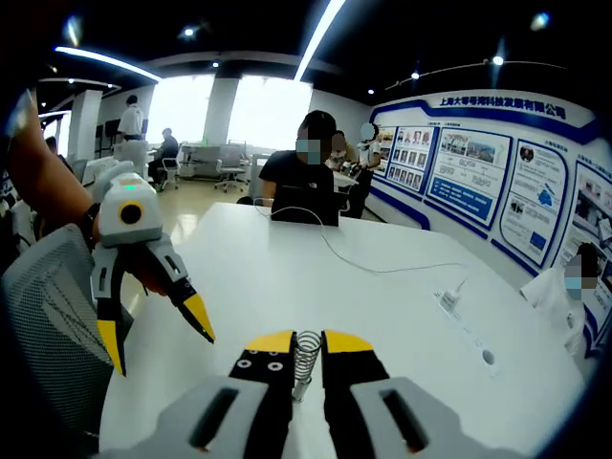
Prompt: Pixel x=238, y=288 and pixel x=307, y=73: which of them is farther from the lens?
a. pixel x=238, y=288 b. pixel x=307, y=73
Response: b

Prompt: Pixel x=402, y=81 and pixel x=175, y=121: which of them is farther from the lens?
a. pixel x=402, y=81 b. pixel x=175, y=121
Response: b

Prompt: Pixel x=425, y=226 and pixel x=304, y=82: which of them is farther from the lens?
a. pixel x=425, y=226 b. pixel x=304, y=82
Response: b

Prompt: please estimate depth for pixel x=224, y=127
a. 3.79 metres b. 1.63 metres c. 2.49 metres d. 5.77 metres
Response: a

